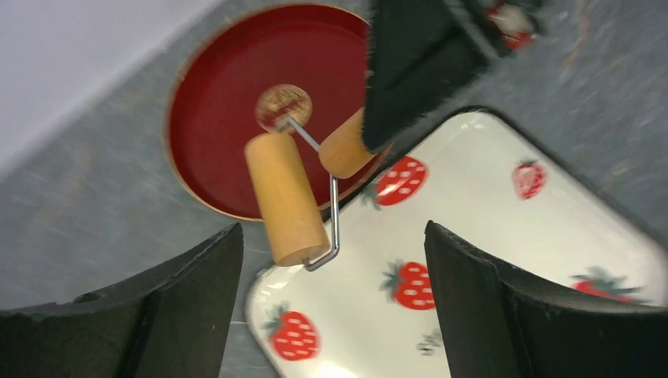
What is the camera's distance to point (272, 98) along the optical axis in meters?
0.447

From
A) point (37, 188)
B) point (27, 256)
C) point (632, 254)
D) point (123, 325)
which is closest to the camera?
point (123, 325)

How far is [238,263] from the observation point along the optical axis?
141mm

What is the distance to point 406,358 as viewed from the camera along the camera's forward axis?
1.071ft

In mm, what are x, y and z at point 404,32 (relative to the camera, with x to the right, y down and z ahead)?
(29, -70, 151)

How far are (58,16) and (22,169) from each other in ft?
0.752

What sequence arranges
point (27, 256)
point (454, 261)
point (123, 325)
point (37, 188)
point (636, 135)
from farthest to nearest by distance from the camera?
point (37, 188) → point (27, 256) → point (636, 135) → point (454, 261) → point (123, 325)

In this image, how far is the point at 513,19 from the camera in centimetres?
13.0

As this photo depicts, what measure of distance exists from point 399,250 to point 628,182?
241 millimetres

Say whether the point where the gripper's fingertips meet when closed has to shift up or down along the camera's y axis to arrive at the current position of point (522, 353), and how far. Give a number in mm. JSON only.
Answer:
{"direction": "down", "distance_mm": 17}

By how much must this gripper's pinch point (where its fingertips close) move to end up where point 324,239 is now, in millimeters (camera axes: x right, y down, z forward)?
(-8, 15, 81)

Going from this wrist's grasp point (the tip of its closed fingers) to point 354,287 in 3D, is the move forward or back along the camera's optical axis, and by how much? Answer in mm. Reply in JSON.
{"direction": "forward", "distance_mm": 207}

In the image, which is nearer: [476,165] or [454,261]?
[454,261]

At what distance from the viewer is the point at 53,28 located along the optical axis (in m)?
0.425

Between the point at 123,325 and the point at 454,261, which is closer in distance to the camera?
the point at 123,325

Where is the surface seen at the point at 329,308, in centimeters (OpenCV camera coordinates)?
(-1.0, 12.2, 35.4)

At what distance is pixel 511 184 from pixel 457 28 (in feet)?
0.876

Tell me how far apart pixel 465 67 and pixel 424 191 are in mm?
244

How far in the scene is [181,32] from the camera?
520 millimetres

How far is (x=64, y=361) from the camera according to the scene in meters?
0.058

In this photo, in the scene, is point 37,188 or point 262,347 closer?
point 262,347

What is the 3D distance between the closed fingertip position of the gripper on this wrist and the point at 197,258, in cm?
6.1

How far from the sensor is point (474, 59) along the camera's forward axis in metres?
0.135

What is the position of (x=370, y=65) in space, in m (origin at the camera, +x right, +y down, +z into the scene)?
(0.015, -0.062, 0.170)

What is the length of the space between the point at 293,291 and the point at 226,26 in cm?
36.6

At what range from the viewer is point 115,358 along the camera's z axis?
0.067m

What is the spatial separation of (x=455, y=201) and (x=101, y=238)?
0.437 meters
